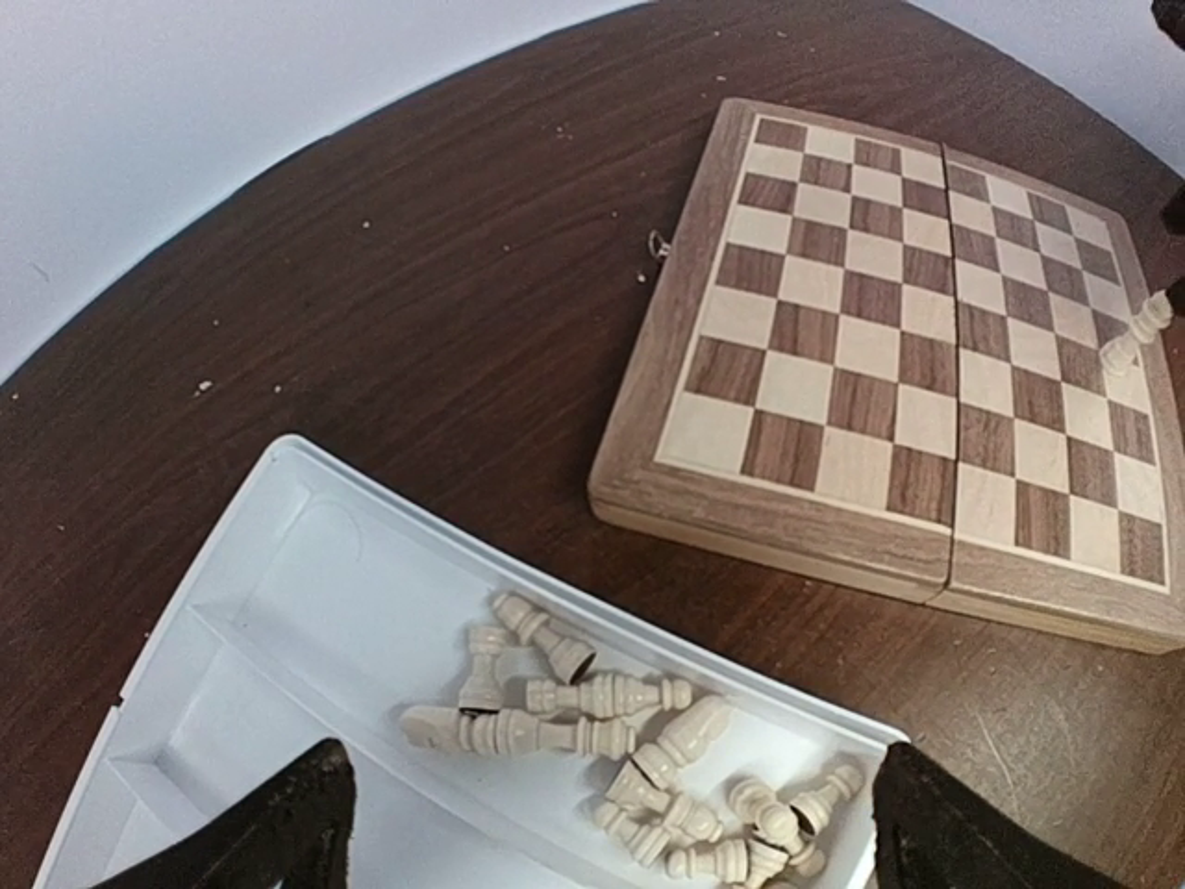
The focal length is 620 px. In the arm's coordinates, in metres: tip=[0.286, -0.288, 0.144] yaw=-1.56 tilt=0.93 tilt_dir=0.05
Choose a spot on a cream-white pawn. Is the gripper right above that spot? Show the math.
Cream-white pawn: at (569, 656)
Going straight down, the gripper lands at: (633, 781)
Gap right in the picture ≈ -0.023 m
Gap up in the picture ≈ 0.044 m
Picture right, in the arm's axes = (cos(yaw), sin(yaw)) = (cos(-1.56), sin(-1.56)) = (0.011, -1.000)
Picture up, in the arm's axes = (-sin(yaw), cos(yaw)) = (1.000, 0.011)
Move = gap right · picture right + gap up · picture up = -0.023 · (0.011, -1.000) + 0.044 · (1.000, 0.011) = (0.044, 0.023) m
Target = tip + move = (0.286, -0.288) + (0.044, 0.023) = (0.330, -0.265) m
Distance to move = √(0.044² + 0.023²) = 0.050 m
Lined up (within 0.02 m)? 0.050 ≥ 0.02, so no
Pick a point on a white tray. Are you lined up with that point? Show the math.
White tray: at (319, 615)
Going straight down, the gripper lands at: (633, 781)
Gap right in the picture ≈ -0.131 m
Gap up in the picture ≈ 0.058 m
Picture right, in the arm's axes = (cos(yaw), sin(yaw)) = (cos(-1.56), sin(-1.56)) = (0.011, -1.000)
Picture up, in the arm's axes = (-sin(yaw), cos(yaw)) = (1.000, 0.011)
Move = gap right · picture right + gap up · picture up = -0.131 · (0.011, -1.000) + 0.058 · (1.000, 0.011) = (0.057, 0.132) m
Target = tip + move = (0.286, -0.288) + (0.057, 0.132) = (0.343, -0.156) m
Distance to move = √(0.057² + 0.132²) = 0.144 m
Lined up (within 0.02 m)? 0.144 ≥ 0.02, so no
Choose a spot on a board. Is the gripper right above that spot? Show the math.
Board: at (871, 402)
Going straight down, the gripper lands at: (633, 781)
Gap right in the picture ≈ 0.102 m
Gap up in the picture ≈ 0.141 m
Picture right, in the arm's axes = (cos(yaw), sin(yaw)) = (cos(-1.56), sin(-1.56)) = (0.011, -1.000)
Picture up, in the arm's axes = (-sin(yaw), cos(yaw)) = (1.000, 0.011)
Move = gap right · picture right + gap up · picture up = 0.102 · (0.011, -1.000) + 0.141 · (1.000, 0.011) = (0.142, -0.100) m
Target = tip + move = (0.286, -0.288) + (0.142, -0.100) = (0.428, -0.388) m
Distance to move = √(0.142² + (-0.100)²) = 0.174 m
Lined up (within 0.02 m)? 0.174 ≥ 0.02, so no
